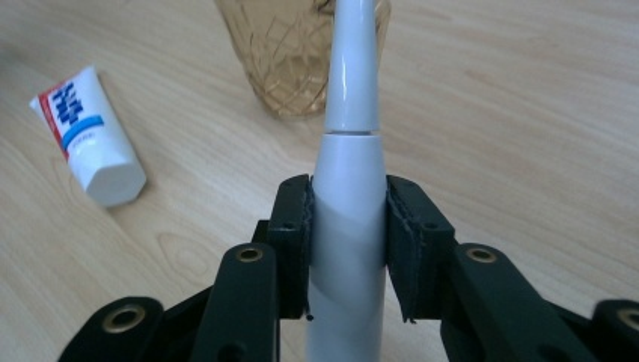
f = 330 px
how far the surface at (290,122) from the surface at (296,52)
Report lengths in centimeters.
I'd say 6.2 cm.
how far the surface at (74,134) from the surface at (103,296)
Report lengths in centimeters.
I'd say 11.1 cm.
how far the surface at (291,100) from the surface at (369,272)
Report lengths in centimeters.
I'd say 16.9 cm.
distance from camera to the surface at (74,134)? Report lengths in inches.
It's 8.8 in away.
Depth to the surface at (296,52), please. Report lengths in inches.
It's 7.8 in away.
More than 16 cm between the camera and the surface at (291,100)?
yes
